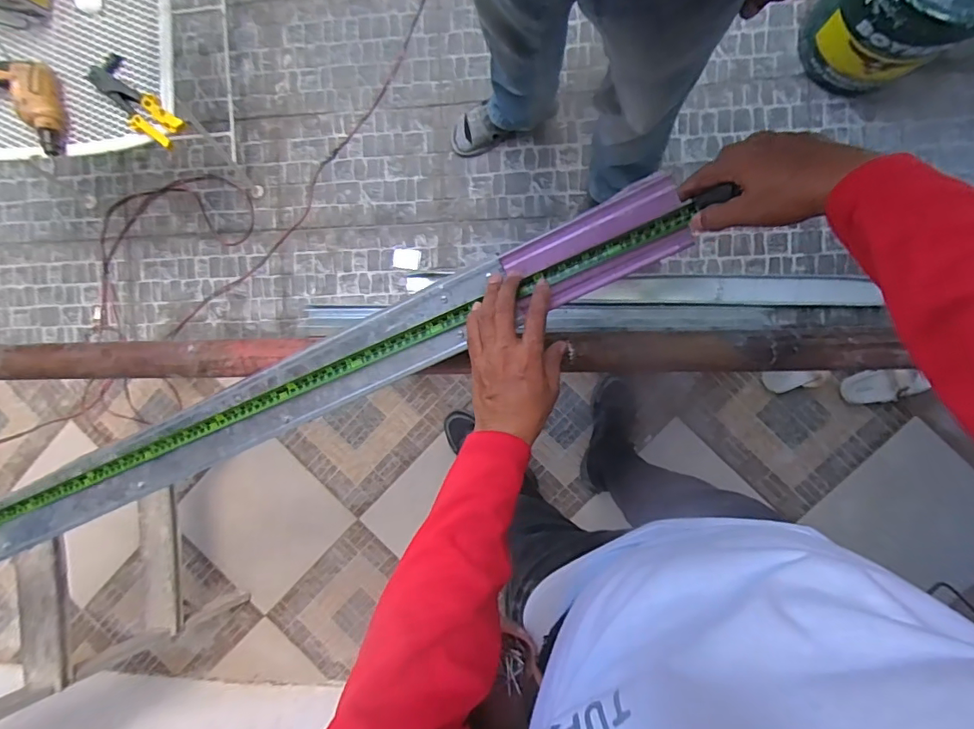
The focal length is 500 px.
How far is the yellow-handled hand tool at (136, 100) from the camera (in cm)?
102.5
